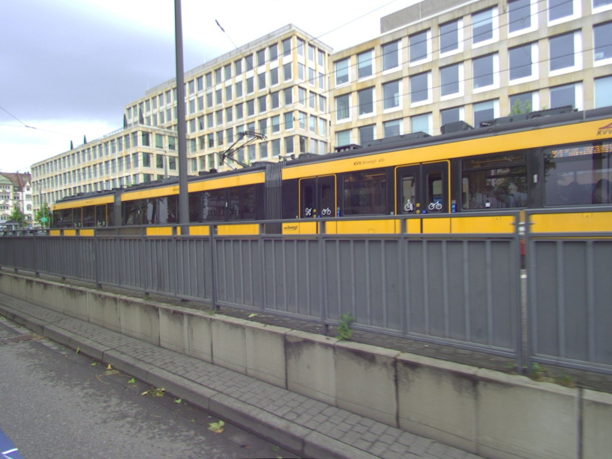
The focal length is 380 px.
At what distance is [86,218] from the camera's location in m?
24.1

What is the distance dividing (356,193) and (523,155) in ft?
18.3

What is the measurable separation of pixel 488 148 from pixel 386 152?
273 centimetres

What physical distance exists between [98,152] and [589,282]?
87.8 metres

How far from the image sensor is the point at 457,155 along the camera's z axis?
10100 mm

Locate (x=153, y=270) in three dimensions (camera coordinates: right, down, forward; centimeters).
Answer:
(-192, 50, 470)

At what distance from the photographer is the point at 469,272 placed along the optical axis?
8.15 feet

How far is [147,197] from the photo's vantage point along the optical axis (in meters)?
19.3

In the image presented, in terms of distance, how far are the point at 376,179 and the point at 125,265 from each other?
34.4 ft

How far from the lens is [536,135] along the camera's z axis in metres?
9.06

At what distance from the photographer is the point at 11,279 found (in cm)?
802

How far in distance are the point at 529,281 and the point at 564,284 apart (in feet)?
0.54

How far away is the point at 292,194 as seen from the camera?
13.4m

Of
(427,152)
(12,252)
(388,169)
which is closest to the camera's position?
(12,252)

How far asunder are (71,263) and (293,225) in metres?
7.98

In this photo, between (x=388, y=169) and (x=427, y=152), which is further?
(x=388, y=169)

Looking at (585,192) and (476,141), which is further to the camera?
(476,141)

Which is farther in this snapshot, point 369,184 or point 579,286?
point 369,184

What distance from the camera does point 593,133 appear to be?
845cm

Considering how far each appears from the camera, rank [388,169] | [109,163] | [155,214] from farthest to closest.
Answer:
[109,163] > [155,214] > [388,169]

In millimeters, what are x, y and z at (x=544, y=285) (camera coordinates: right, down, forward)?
(1337, 304, 2237)

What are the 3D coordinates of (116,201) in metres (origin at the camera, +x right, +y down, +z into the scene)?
(-11.06, -1.59, 21.55)

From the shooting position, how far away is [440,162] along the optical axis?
10.3 m
